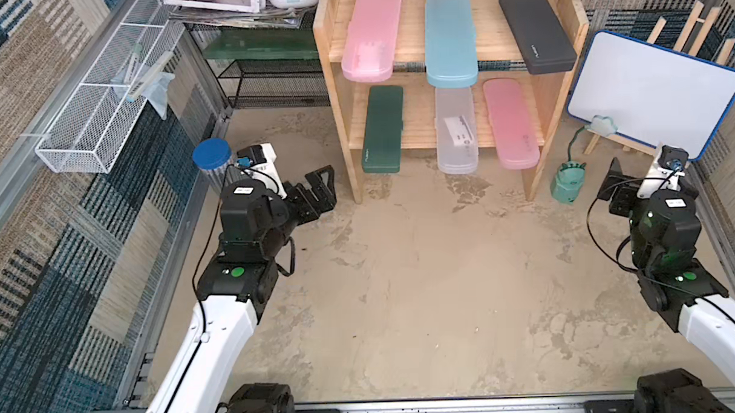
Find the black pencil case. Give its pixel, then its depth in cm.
(544, 46), 66.8 cm
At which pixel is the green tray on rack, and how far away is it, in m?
(230, 43), 1.015 m
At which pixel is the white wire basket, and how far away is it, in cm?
(89, 133), 71.9 cm
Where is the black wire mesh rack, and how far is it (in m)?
(245, 83), 1.200 m
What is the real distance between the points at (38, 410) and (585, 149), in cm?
111.9
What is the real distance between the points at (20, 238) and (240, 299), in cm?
37.2
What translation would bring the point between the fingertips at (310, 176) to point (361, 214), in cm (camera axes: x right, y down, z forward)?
6.1, 9.9, 21.0
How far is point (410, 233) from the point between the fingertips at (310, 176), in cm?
28.7
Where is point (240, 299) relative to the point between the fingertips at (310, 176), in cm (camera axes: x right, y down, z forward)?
-1.6, 12.5, -26.4
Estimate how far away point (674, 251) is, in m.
0.61
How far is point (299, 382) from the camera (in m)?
0.81
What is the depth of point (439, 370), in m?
0.81
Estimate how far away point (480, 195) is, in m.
1.05
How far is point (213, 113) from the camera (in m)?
1.24
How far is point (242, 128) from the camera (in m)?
1.21
